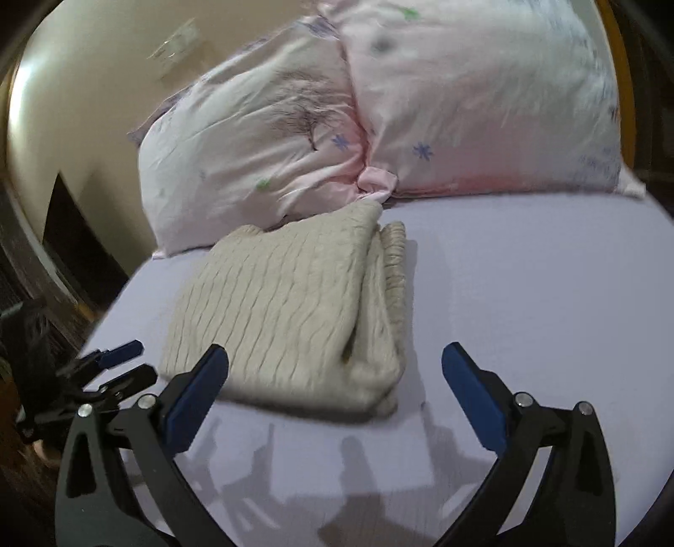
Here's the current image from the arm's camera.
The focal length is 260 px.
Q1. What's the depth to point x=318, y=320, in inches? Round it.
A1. approx. 6 in

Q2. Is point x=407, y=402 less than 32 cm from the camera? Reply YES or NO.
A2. YES

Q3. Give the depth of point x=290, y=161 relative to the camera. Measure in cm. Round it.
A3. approx. 34 cm

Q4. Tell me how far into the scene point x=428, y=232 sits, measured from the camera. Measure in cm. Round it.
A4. approx. 27 cm

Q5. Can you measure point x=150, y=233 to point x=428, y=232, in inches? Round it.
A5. approx. 35 in

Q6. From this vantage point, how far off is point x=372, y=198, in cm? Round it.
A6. approx. 34 cm

